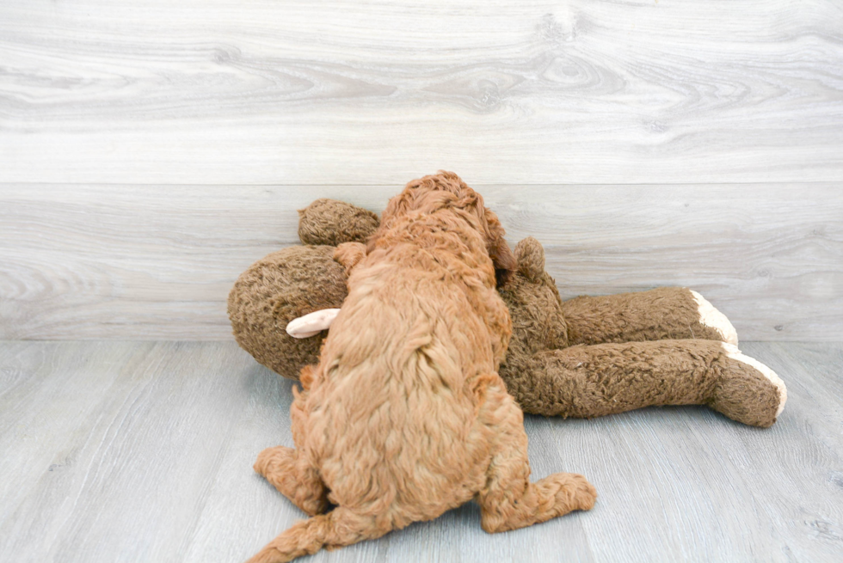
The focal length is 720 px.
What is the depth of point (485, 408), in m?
0.464
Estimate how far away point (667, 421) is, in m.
0.593
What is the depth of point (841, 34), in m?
0.612
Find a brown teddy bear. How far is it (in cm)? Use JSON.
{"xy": [542, 333], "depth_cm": 59.1}
